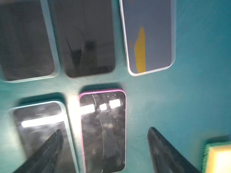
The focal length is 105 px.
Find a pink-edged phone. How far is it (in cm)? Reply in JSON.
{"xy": [103, 111], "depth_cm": 16.4}
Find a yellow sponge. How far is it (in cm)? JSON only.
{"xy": [227, 160], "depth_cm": 19.8}
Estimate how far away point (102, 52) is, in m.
0.143
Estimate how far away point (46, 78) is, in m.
0.144
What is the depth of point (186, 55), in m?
0.167
